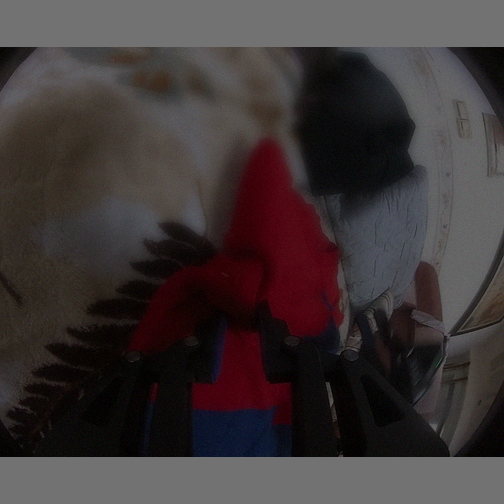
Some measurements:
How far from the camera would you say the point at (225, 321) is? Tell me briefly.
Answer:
95 millimeters or so.
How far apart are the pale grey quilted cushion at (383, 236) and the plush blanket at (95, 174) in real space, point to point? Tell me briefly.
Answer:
approx 556 millimeters
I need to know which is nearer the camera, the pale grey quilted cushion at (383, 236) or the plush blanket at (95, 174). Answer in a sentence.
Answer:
The plush blanket is the nearer one.
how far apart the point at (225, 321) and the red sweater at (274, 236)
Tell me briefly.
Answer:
Approximately 60 millimeters.
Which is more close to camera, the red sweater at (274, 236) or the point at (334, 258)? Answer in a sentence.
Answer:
The red sweater at (274, 236) is closest.
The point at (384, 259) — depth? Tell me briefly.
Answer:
Somewhere near 468 millimeters.
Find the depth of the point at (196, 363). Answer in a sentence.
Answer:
It's about 67 millimeters away.
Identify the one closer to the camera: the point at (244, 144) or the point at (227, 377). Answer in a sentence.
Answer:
I'd say the point at (227, 377).
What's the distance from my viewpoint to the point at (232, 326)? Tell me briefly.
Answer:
Estimated at 116 millimeters.
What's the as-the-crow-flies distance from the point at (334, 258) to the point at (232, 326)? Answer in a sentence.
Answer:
The distance is about 278 millimeters.
